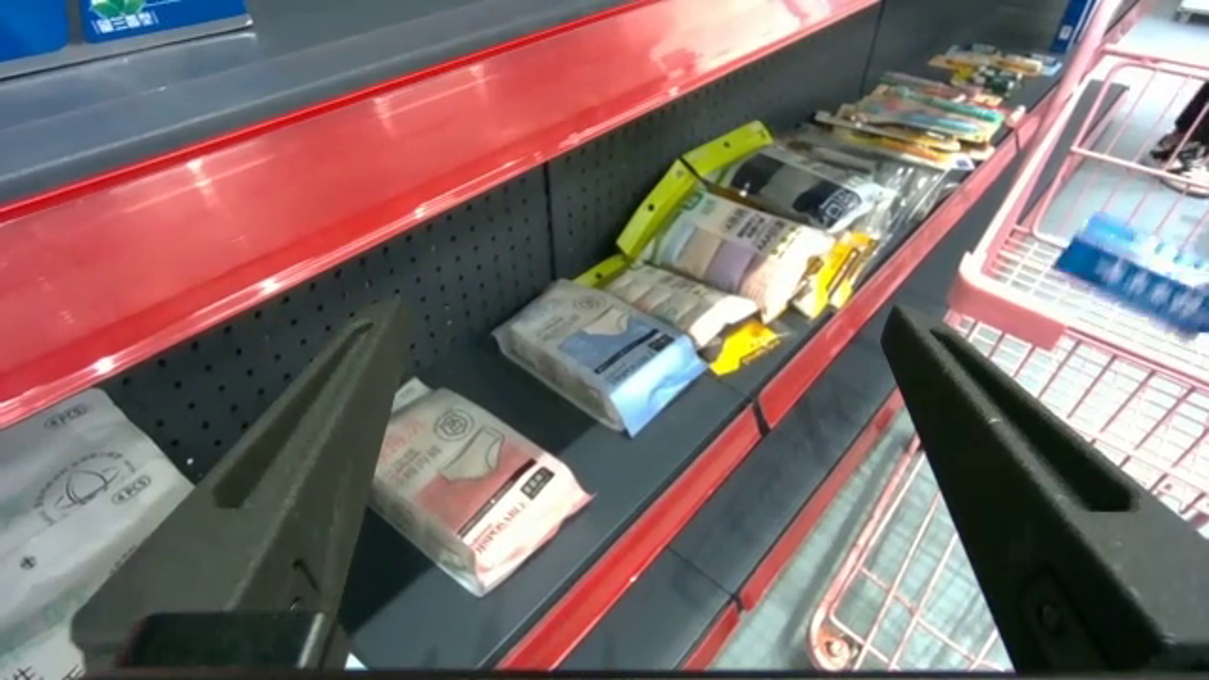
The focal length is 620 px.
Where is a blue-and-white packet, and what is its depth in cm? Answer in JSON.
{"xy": [609, 350], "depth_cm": 62.1}
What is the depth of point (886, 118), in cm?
104.0
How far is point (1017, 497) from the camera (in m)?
0.09
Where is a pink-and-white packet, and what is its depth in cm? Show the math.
Pixel: (473, 486)
Edge pixels: (413, 546), (512, 429)
Apparent span = √((512 - 413)² + (546 - 429)²) = 153 px
True span ≈ 12.5 cm
Depth = focal length × true span / apparent span = 620 × 12.5 / 153 = 50.7 cm
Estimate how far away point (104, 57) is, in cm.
18.6
